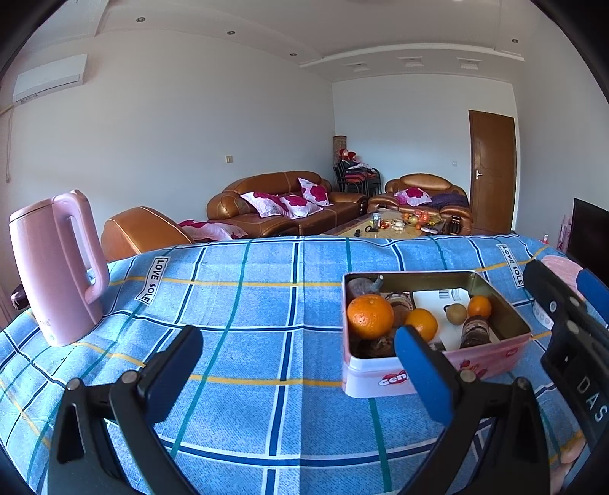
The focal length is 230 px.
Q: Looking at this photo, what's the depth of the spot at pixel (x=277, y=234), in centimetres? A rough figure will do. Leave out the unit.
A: 202
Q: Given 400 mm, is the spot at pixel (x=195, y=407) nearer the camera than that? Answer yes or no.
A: yes
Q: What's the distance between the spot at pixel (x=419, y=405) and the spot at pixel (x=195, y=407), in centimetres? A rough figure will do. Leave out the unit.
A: 19
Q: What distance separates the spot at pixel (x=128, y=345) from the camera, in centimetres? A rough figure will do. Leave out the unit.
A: 22
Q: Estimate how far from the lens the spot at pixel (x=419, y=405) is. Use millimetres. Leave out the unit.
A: 149
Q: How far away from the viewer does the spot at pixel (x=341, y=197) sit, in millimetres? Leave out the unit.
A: 3375
